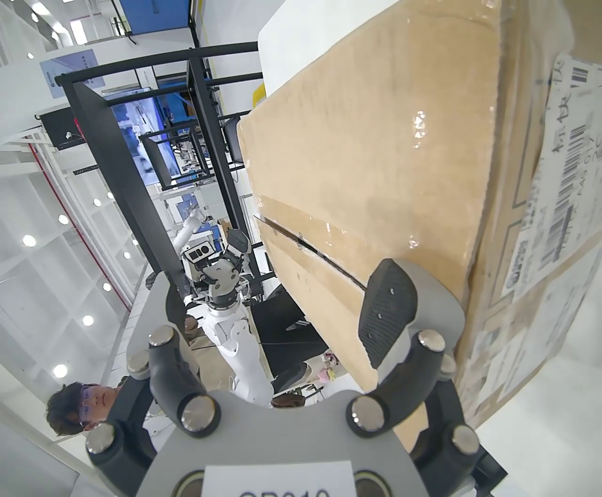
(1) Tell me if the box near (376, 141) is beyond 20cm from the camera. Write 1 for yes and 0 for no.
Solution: 0
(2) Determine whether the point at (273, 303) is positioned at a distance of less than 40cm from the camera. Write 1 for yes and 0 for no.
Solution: 0
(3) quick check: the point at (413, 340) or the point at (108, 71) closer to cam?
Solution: point at (413, 340)
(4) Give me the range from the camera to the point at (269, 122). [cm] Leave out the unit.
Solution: 18.5
